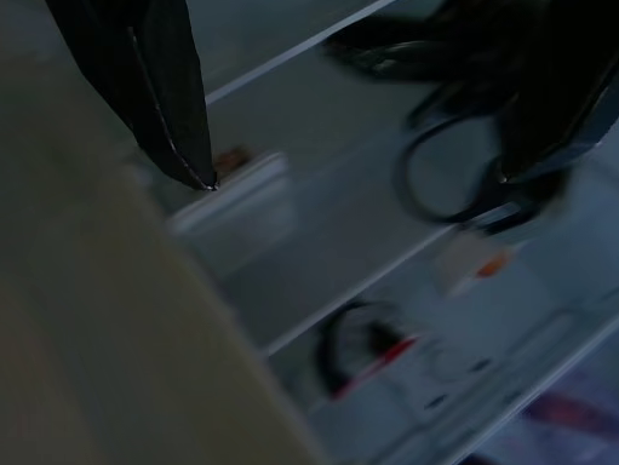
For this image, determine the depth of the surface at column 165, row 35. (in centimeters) 7.6 centimeters
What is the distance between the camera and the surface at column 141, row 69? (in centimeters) 7.3 centimeters
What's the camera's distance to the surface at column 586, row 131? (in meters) 0.083 meters
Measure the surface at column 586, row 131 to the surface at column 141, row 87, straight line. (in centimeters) 7.5 centimeters
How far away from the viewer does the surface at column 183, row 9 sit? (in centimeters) 8.1 centimeters
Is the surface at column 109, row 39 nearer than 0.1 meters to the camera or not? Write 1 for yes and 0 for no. 1
